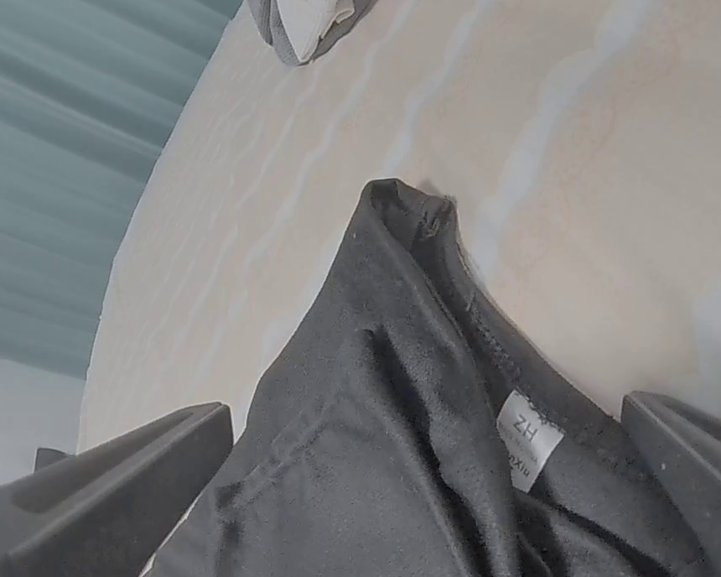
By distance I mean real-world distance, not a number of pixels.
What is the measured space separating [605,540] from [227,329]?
277mm

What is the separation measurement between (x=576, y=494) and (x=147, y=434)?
3.65 inches

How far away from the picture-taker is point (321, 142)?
26.5 cm

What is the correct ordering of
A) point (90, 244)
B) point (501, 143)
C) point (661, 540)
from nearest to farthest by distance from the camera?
point (661, 540) < point (501, 143) < point (90, 244)

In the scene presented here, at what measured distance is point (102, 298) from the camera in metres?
2.05

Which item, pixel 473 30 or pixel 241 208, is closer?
pixel 473 30

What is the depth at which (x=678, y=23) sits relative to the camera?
3.41 inches

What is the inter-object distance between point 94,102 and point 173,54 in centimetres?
35.2

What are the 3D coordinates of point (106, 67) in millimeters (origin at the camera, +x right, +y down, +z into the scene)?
(-919, -719, 1290)

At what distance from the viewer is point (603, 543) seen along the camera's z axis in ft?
0.28

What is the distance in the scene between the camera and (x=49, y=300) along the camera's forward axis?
1.97 meters

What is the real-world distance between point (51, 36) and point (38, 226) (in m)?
0.83

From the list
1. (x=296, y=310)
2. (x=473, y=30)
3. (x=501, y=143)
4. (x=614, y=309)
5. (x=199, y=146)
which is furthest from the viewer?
(x=199, y=146)

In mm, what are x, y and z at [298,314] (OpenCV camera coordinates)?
(-32, 14, 229)

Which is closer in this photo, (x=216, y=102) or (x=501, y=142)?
(x=501, y=142)

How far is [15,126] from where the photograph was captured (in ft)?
4.40

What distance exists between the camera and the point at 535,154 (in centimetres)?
12.4

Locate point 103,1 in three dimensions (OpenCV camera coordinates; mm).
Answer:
(-885, -882, 1127)

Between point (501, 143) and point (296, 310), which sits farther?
point (296, 310)

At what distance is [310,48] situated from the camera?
30.4 centimetres

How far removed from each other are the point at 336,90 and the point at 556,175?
198 mm

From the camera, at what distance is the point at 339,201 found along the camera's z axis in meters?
0.23

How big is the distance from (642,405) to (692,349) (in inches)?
0.63
